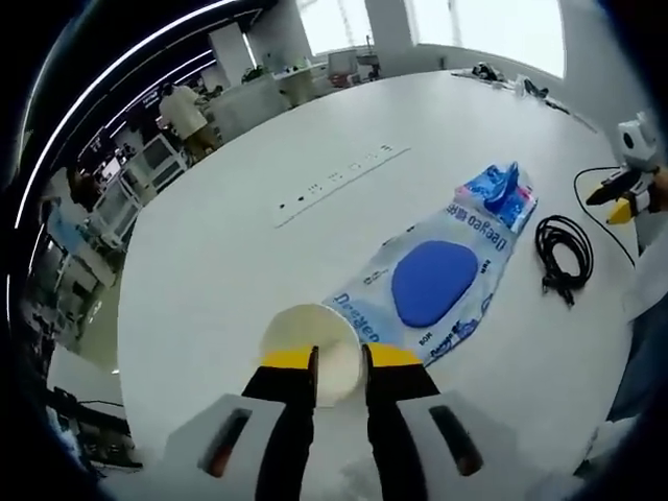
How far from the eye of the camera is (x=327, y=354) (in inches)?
4.97

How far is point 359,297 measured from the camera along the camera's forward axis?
21.0 centimetres

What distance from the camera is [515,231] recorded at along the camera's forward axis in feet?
0.728

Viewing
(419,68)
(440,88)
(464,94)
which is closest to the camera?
(464,94)

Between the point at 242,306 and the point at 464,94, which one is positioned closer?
the point at 242,306

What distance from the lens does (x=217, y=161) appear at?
0.591 metres

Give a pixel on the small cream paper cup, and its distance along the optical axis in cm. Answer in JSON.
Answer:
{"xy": [310, 339], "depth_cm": 13.6}

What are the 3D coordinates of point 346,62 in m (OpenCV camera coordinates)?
(0.056, -2.366, 2.064)

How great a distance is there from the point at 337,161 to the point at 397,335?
0.331 m

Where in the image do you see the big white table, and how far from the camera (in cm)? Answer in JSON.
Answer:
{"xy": [230, 261], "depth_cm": 30.2}

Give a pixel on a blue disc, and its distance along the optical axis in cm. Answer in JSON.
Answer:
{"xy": [433, 282], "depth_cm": 20.6}

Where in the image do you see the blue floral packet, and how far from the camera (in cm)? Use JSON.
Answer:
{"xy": [499, 190], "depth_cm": 23.6}

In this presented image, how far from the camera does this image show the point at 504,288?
0.192 metres

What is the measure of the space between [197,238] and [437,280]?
0.406 metres

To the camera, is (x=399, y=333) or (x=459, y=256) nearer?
(x=399, y=333)

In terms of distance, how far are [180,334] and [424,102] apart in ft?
2.711

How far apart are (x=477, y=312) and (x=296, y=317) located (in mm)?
166

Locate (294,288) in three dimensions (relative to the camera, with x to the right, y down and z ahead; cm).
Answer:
(-5.5, 4.7, 25.1)

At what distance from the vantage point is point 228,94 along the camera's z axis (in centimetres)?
106.4

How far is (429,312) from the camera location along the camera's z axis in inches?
7.42

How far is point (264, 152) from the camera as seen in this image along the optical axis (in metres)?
0.513
